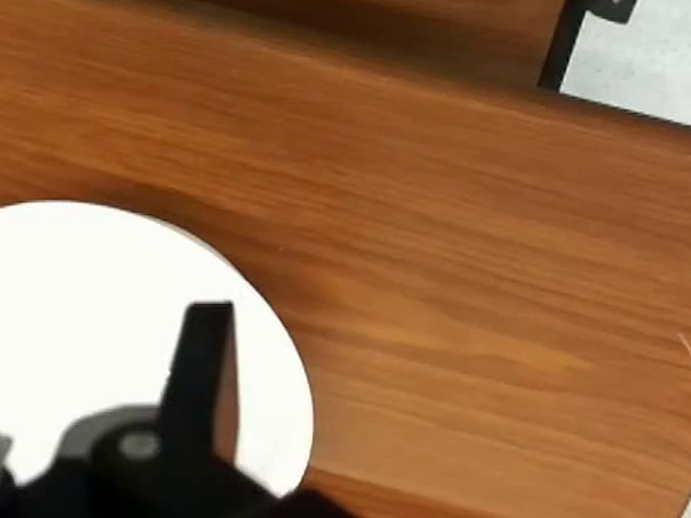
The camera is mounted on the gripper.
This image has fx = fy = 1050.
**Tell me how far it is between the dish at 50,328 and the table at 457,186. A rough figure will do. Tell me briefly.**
About 9 in, straight-line.

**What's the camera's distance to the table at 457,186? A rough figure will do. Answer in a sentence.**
The depth is 19 in.

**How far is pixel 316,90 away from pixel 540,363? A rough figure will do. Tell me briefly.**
Around 7 in, point to point.

